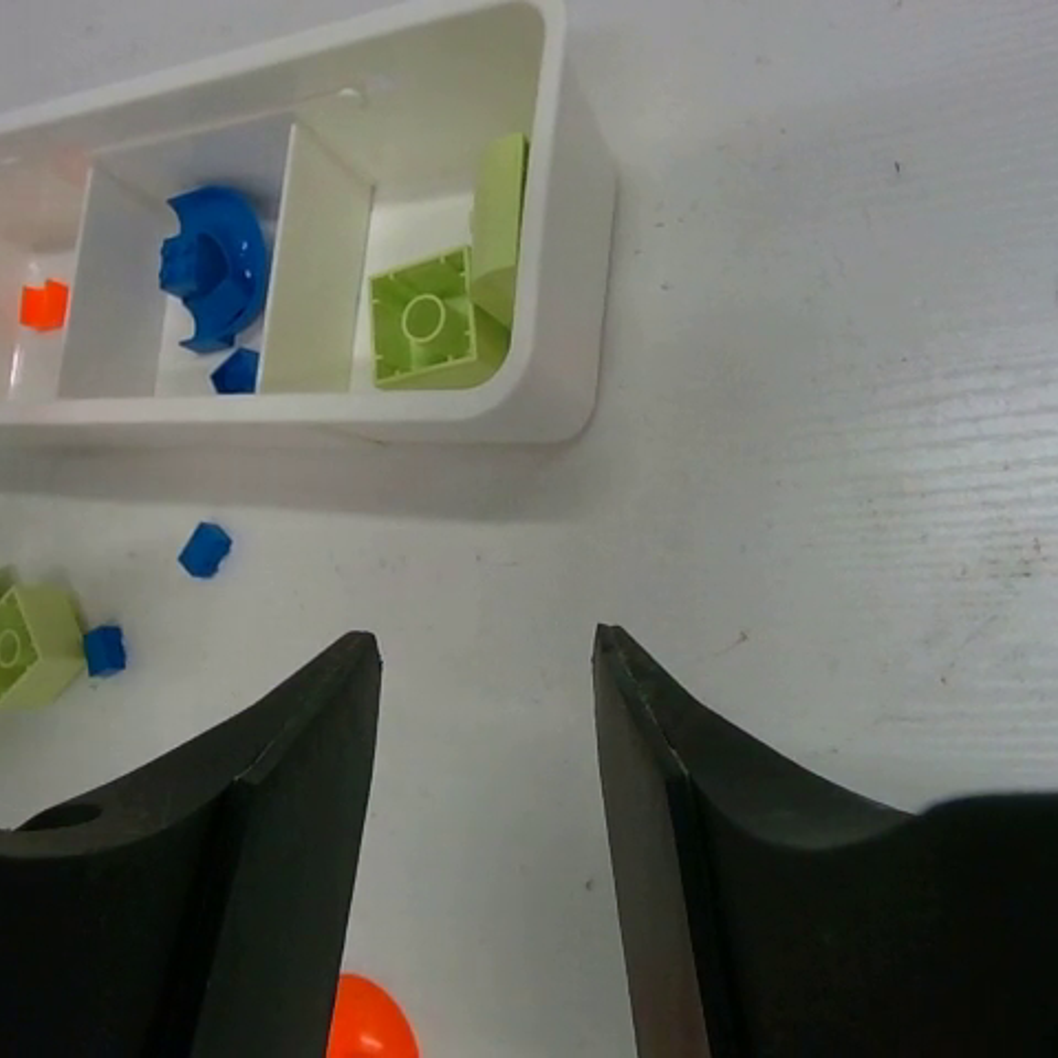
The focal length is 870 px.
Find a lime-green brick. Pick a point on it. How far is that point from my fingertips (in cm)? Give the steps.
Where the fingertips would meet: pixel (485, 648), depth ≈ 14.9 cm
Lime-green brick: pixel (29, 651), depth ≈ 29.7 cm
Ahead = object depth - fingertip depth = 29.7 - 14.9 = 14.8 cm
Right of the fingertips ≈ -16.2 cm
Down from the fingertips ≈ 2.1 cm
Distance = √(ahead² + right² + down²) = √(14.8² + (-16.2)² + 2.1²) = 22.0 cm
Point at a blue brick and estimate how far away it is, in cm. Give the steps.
Location: (210, 541)
Edges: (190, 574), (220, 528)
Span in the image = √((220 - 190)² + (574 - 528)²) = 55 px
Real span ≈ 1.8 cm
Distance from the camera = focal length · real span / span in the image = 870 · 1.8 / 55 = 28.5 cm
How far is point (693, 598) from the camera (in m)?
0.215
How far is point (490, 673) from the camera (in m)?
0.237
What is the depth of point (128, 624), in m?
0.304
